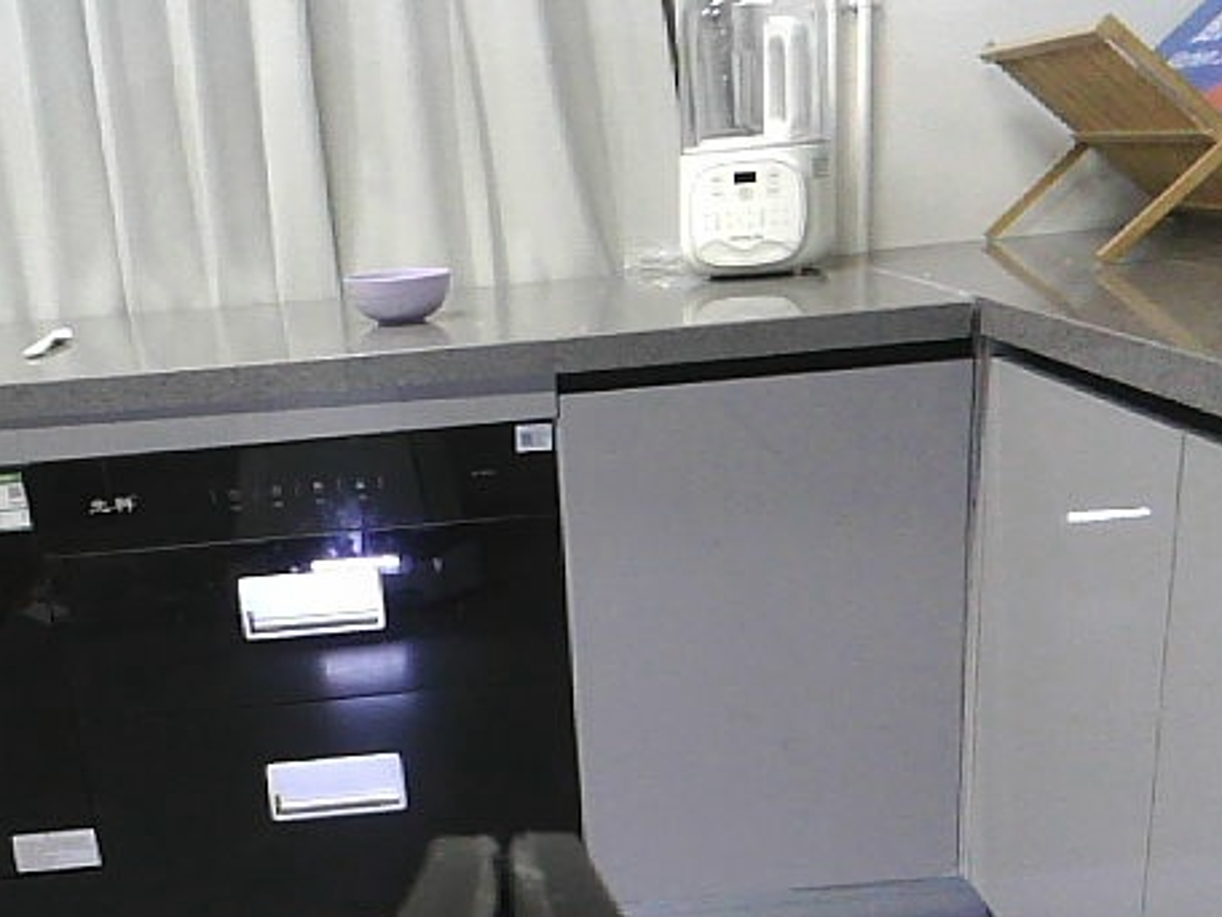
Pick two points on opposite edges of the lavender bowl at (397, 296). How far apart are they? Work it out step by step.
Physical size ~ 11.8 cm
Edge pixels: (347, 296), (443, 296)
Size in the image = 443 - 347 = 96 px
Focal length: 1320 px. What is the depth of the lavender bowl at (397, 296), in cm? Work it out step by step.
Distance from the camera = focal length * physical size / size in the image = 1320 * 11.8 / 96 = 162.3 cm
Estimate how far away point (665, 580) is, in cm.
152.4
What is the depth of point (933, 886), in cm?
168.4
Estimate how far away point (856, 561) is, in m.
1.52
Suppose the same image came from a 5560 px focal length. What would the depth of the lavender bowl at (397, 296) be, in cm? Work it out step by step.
Distance from the camera = focal length * physical size / size in the image = 5560 * 11.8 / 96 = 683.4 cm
